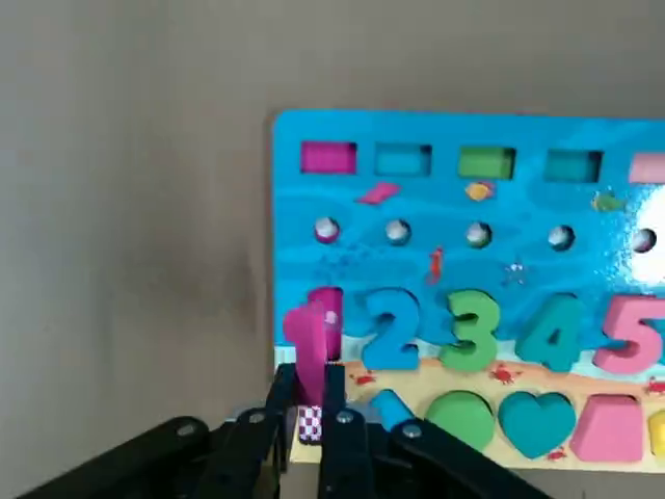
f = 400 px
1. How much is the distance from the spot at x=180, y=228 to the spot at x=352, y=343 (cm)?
About 10.0 centimeters apart.
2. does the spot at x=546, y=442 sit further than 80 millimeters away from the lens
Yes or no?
yes
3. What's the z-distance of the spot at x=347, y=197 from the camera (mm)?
I'd say 182 millimeters.
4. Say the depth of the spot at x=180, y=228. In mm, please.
About 191 millimeters from the camera.
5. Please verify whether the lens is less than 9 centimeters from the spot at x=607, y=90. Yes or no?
no
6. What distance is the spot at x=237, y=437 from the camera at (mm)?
Depth: 99 millimeters.
